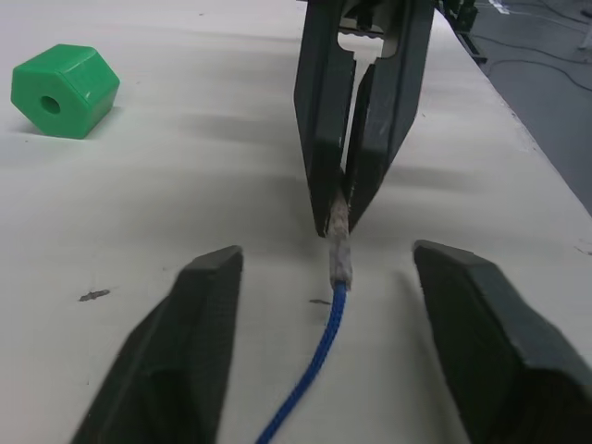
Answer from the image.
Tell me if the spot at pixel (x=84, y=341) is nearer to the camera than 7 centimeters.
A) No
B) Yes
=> A
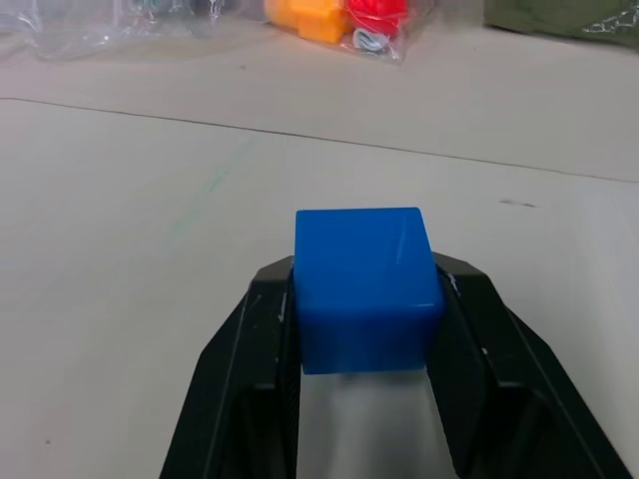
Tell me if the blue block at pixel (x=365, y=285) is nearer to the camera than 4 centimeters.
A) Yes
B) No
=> B
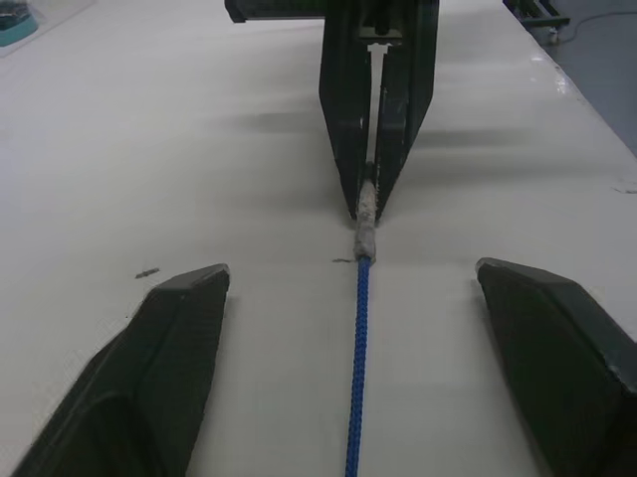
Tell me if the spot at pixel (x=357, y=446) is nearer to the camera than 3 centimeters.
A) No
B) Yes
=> A
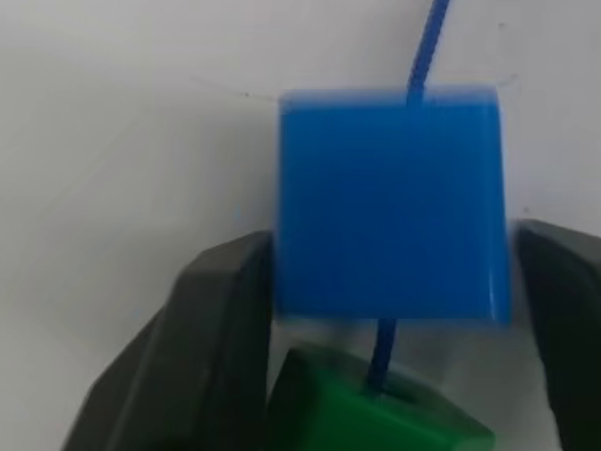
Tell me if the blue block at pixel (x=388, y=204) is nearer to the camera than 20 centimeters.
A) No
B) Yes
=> B
